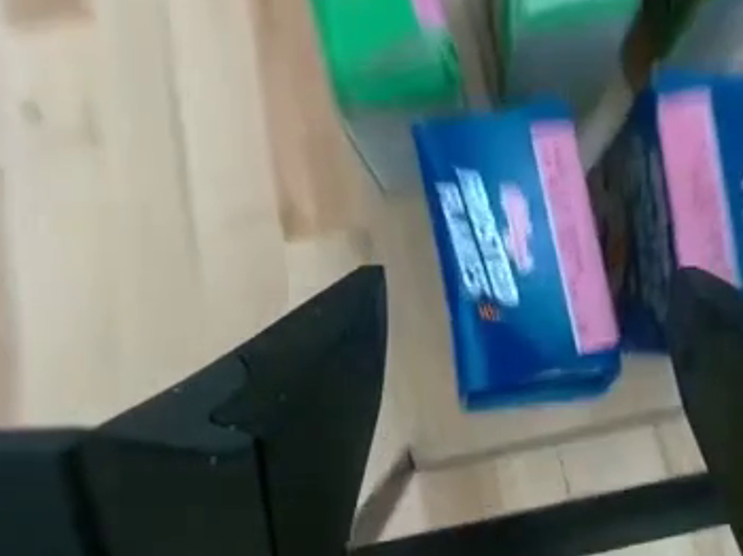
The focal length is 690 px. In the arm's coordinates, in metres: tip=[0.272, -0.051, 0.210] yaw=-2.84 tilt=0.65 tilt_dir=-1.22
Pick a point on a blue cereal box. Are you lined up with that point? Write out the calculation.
Blue cereal box: at (527, 289)
Where the gripper would land if lowered vertically: (516, 328)
Error right in the picture ≈ 0.003 m
Error up in the picture ≈ 0.010 m
Picture right, in the arm's axes = (cos(yaw), sin(yaw)) = (cos(-2.84), sin(-2.84)) = (-0.955, -0.297)
Picture up, in the arm's axes = (-sin(yaw), cos(yaw)) = (0.297, -0.955)
Move = error right · picture right + error up · picture up = 0.003 · (-0.955, -0.297) + 0.010 · (0.297, -0.955) = (0.000, -0.010) m
Goal = tip + move = (0.272, -0.051) + (0.000, -0.010) = (0.272, -0.061) m
Distance to move = √(0.000² + (-0.010)²) = 0.010 m
Lined up (within 0.02 m)? 0.010 < 0.02, so yes
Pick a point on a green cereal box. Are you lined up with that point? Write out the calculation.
Green cereal box: at (385, 39)
Where the gripper would land if lowered vertically: (516, 328)
Error right in the picture ≈ -0.033 m
Error up in the picture ≈ 0.072 m
Picture right, in the arm's axes = (cos(yaw), sin(yaw)) = (cos(-2.84), sin(-2.84)) = (-0.955, -0.297)
Picture up, in the arm's axes = (-sin(yaw), cos(yaw)) = (0.297, -0.955)
Move = error right · picture right + error up · picture up = -0.033 · (-0.955, -0.297) + 0.072 · (0.297, -0.955) = (0.053, -0.059) m
Goal = tip + move = (0.272, -0.051) + (0.053, -0.059) = (0.325, -0.110) m
Distance to move = √(0.053² + (-0.059)²) = 0.079 m
Lined up (within 0.02 m)? 0.079 ≥ 0.02, so no
